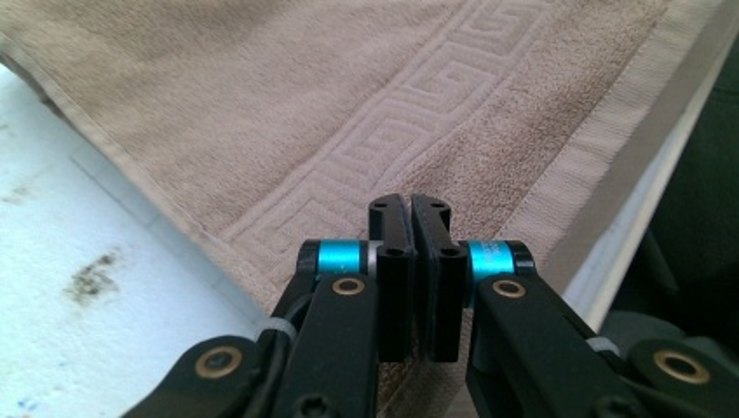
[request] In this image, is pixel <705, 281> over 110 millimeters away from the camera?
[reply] Yes.
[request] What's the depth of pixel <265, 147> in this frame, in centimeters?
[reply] 19
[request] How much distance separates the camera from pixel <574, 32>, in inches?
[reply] 8
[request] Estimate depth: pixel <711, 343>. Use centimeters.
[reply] 23
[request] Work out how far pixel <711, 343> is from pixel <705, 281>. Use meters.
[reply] 0.06
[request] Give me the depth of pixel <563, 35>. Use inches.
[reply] 8
